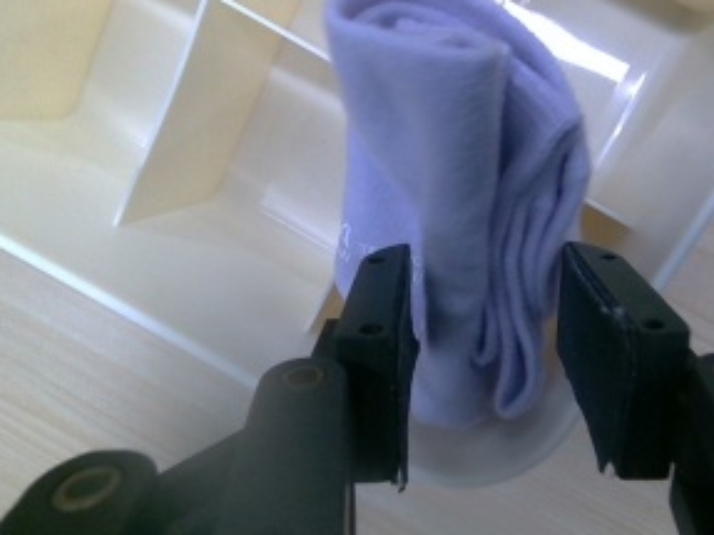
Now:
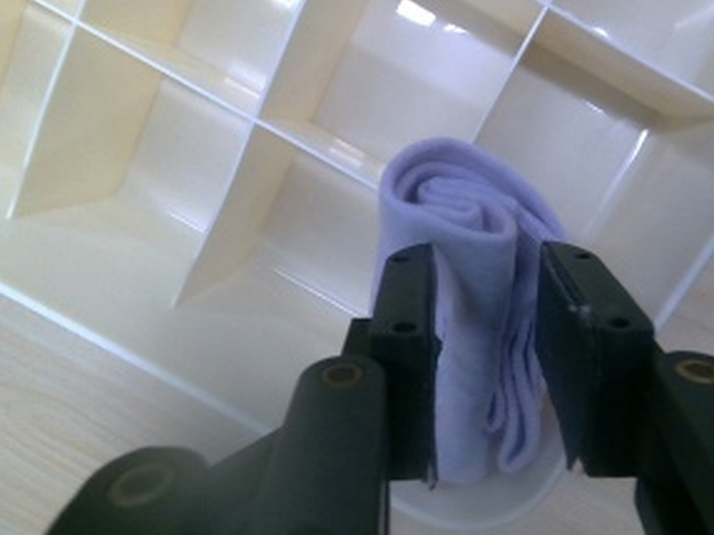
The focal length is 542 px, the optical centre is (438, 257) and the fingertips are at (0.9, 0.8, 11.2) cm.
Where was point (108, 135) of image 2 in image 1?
[53, 39]
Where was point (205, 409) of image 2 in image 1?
[173, 350]
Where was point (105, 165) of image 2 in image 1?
[53, 78]
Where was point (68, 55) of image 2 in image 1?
out of view
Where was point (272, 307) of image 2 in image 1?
[247, 243]
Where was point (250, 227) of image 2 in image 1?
[217, 148]
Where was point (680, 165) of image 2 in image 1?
[708, 71]
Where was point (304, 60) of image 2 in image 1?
out of view
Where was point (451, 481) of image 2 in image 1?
[435, 425]
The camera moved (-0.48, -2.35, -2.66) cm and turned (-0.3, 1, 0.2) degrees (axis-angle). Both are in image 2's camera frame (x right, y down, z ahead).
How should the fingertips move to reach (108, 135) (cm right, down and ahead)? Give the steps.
Same point in image 1: (53, 39)
Lens distortion: small
Without the rotation = (53, 39) rotated by (0.3, -1, -0.2) degrees = (37, 34)
Parallax in y = 34 - 135 = -101 px
Pixels from centre = 34 - 257 = -223 px
Depth = (focal length * move down - pixels from centre * move ahead) / parallax = (542 * (-2.35) - (-223) * (-2.66)) / (-101) = (-1273.7 - 593.18) / (-101) = -1866.88 / (-101) = 18.5 cm
Right of the camera = (x - centre x) * depth / focal length = (108 - 438) * 18.5 / 542 = -11.3 cm
Down from the camera = (y - centre y) * depth / focal length = (135 - 257) * 18.5 / 542 = -4.2 cm
Offset = (right, down, depth) - fingertips = (-11.3, -4.2, 18.5) - (0.9, 0.8, 11.2) = (-12.2, -5.0, 7.3) cm
Would the fingertips close on that exact spot? no
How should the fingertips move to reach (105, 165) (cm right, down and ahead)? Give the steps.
Same point in image 1: (53, 78)
Lens distortion: small
Without the rotation = (53, 78) rotated by (0.3, -1, -0.2) degrees = (37, 74)
Parallax in y = 74 - 165 = -91 px
Pixels from centre = 74 - 257 = -183 px
Depth = (focal length * move down - pixels from centre * move ahead) / parallax = (542 * (-2.35) - (-183) * (-2.66)) / (-91) = (-1273.7 - 486.78) / (-91) = -1760.48 / (-91) = 19.3 cm
Right of the camera = (x - centre x) * depth / focal length = (105 - 438) * 19.3 / 542 = -11.9 cm
Down from the camera = (y - centre y) * depth / focal length = (165 - 257) * 19.3 / 542 = -3.3 cm
Offset = (right, down, depth) - fingertips = (-11.9, -3.3, 19.3) - (0.9, 0.8, 11.2) = (-12.8, -4.1, 8.1) cm
Would the fingertips close on that exact spot? no
